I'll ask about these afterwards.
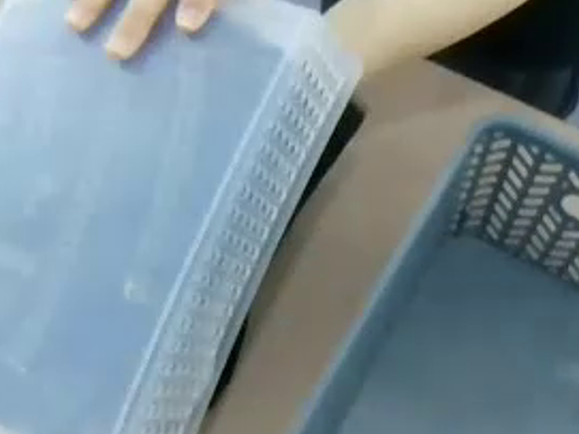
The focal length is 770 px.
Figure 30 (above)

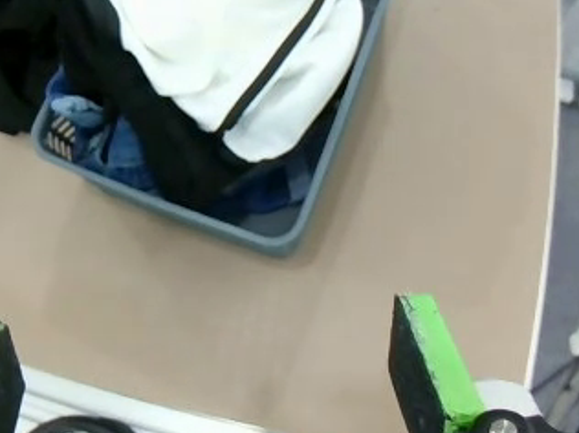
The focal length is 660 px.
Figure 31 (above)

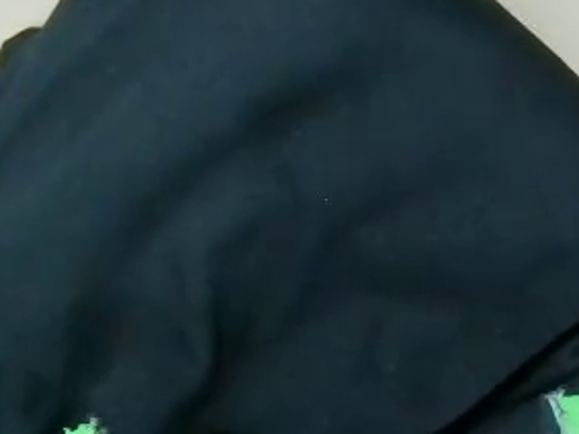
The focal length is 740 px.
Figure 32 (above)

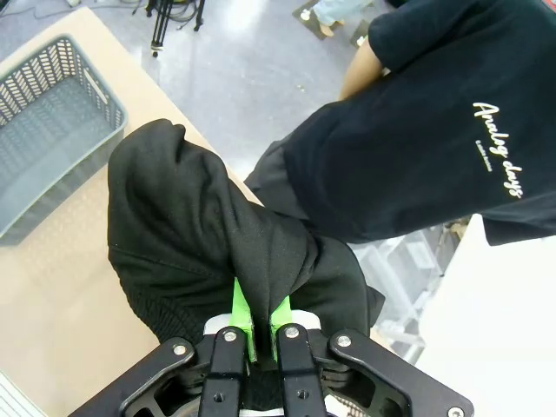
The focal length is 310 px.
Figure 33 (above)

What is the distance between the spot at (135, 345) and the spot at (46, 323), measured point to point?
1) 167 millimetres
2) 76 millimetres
1
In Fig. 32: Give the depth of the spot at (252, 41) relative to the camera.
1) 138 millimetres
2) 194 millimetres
1
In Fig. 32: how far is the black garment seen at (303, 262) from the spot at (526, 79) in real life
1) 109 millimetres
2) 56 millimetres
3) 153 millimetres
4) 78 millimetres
2
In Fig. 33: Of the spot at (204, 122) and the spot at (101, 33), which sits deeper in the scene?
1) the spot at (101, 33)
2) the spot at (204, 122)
2
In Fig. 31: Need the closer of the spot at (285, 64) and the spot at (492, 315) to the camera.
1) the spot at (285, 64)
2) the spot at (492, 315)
1
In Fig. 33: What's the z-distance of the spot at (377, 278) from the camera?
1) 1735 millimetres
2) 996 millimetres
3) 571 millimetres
1
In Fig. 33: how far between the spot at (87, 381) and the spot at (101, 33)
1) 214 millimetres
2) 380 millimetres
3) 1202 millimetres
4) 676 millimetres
4
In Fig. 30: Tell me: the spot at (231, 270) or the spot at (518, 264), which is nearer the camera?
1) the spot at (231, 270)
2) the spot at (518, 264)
1
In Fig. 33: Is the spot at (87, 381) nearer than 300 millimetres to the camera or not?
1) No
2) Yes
1
